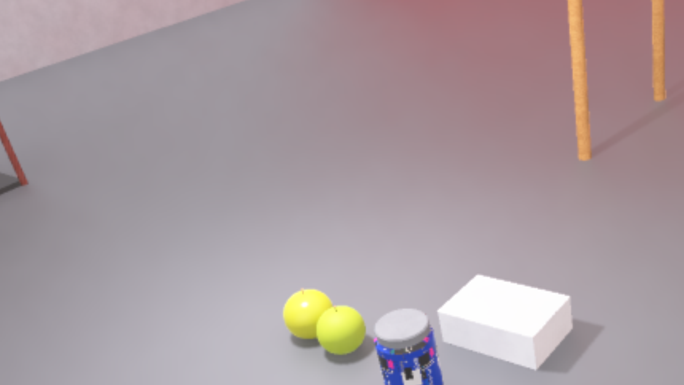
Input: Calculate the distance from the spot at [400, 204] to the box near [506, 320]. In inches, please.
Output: 23.2 in
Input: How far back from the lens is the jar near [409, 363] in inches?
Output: 36.3 in
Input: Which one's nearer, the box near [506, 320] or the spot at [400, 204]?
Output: the box near [506, 320]
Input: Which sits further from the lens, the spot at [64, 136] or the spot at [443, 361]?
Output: the spot at [64, 136]
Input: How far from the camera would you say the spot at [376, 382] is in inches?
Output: 41.6 in
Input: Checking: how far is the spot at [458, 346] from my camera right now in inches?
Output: 42.8 in
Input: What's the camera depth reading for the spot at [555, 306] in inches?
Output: 40.5 in
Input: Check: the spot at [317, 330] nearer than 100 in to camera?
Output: yes
